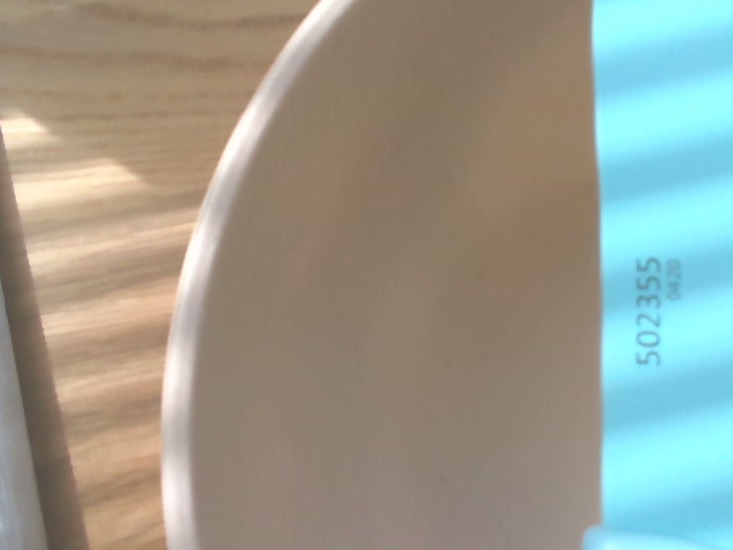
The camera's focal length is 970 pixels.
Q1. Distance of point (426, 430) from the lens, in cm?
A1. Looks like 20.6 centimeters.

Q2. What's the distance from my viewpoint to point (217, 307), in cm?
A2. Its depth is about 14.0 centimeters.

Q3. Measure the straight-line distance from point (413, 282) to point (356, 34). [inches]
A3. Just about 2.6 inches.

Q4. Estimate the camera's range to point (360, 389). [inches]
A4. Around 7.5 inches.

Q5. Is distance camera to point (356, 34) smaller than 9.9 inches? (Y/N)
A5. Y

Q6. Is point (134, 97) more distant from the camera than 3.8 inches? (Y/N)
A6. Y

